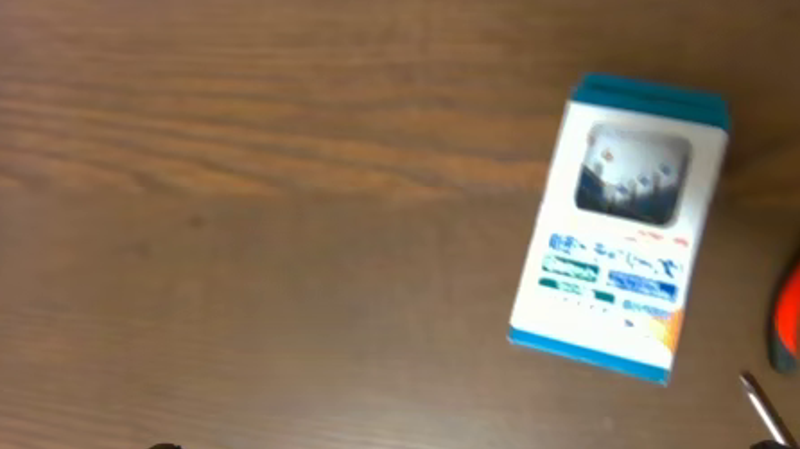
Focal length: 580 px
Measure the box for me, longest side.
Answer:
Roughly 14.3 centimeters at its longest.
To pick up the box, how wide is it across?
Answer:
About 7.5 centimeters across.
Estimate the camera's range to the box.
Answer:
Close to 28.0 centimeters.
